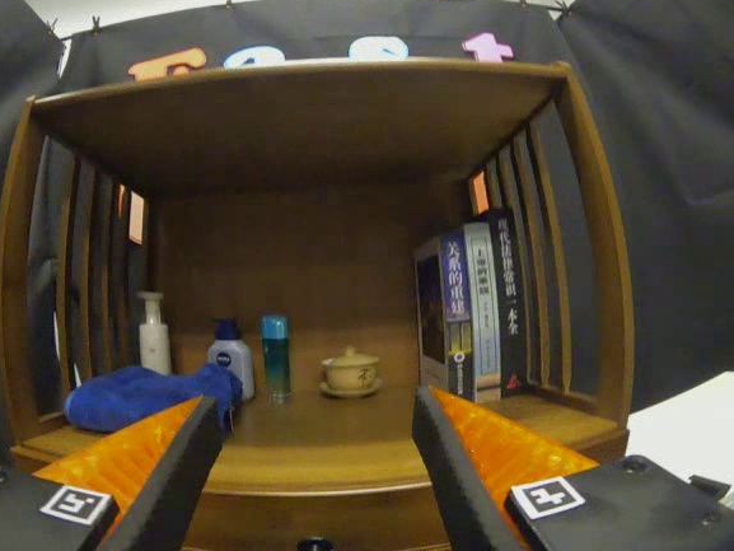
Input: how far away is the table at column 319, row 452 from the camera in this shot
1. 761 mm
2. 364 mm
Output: 2. 364 mm
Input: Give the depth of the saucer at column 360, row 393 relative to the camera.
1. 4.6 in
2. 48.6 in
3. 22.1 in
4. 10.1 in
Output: 3. 22.1 in
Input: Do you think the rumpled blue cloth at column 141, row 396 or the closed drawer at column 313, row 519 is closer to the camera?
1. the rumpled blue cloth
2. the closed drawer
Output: 2. the closed drawer
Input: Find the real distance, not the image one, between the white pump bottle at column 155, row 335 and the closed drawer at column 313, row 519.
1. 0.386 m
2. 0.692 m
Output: 1. 0.386 m
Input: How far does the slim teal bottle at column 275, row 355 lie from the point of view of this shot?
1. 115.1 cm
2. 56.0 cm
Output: 2. 56.0 cm
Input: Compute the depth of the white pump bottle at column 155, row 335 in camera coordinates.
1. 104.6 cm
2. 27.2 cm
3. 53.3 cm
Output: 3. 53.3 cm
